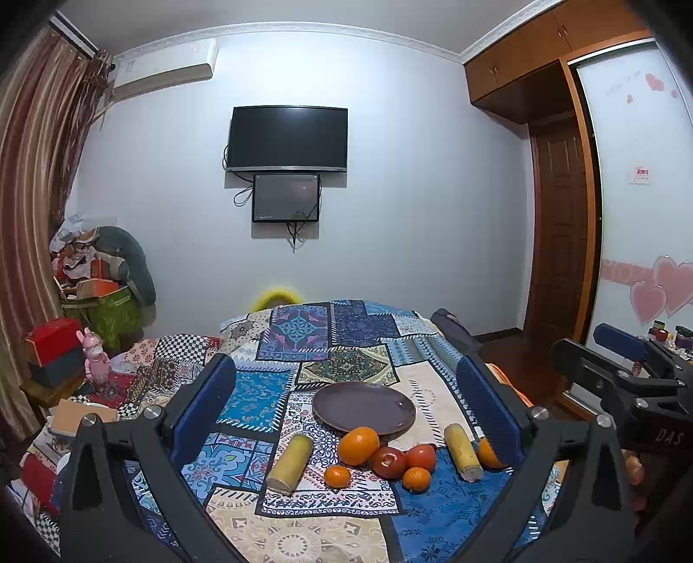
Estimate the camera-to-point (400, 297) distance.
1.83 m

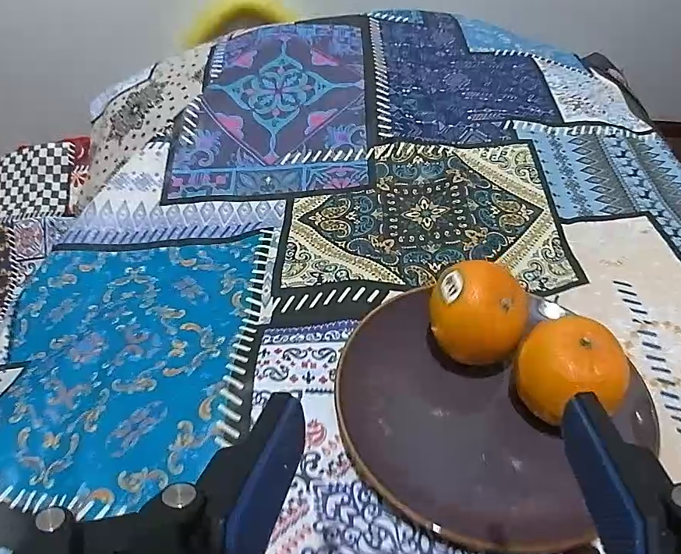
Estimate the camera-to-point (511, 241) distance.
0.38 m

